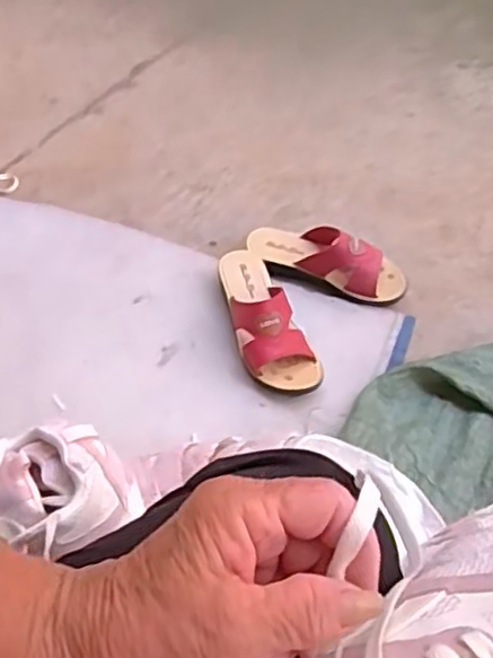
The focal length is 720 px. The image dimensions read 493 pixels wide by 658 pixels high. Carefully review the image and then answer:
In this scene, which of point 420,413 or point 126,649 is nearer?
point 126,649

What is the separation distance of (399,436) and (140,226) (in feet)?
1.58

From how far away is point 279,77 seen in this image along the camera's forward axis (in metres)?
1.27

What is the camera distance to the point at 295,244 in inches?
40.06

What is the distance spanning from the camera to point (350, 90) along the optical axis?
126.2 centimetres

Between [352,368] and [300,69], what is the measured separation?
2.078 ft

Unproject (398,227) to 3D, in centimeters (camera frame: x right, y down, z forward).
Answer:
(23.3, -15.6, 108.6)

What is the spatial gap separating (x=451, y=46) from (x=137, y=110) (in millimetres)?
623

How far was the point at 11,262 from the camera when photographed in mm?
1040

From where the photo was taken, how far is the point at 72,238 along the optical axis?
1059mm

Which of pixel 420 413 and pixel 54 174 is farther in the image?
pixel 54 174

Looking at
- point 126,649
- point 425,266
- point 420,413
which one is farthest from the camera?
point 425,266

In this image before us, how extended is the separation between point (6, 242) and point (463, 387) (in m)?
0.67

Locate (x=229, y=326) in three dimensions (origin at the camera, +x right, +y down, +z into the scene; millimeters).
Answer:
(-22, -3, 944)

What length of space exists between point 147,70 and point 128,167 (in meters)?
0.26

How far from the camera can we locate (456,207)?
1.12 meters

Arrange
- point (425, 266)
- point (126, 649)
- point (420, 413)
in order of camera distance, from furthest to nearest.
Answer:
1. point (425, 266)
2. point (420, 413)
3. point (126, 649)

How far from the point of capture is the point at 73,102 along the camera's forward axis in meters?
1.25

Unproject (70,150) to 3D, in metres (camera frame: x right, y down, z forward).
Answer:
(-0.283, -0.288, 1.173)

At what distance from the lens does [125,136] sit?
1.19 meters

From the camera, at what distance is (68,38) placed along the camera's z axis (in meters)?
1.35

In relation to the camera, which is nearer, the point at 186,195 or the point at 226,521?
the point at 226,521

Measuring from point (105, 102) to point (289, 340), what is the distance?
0.61m
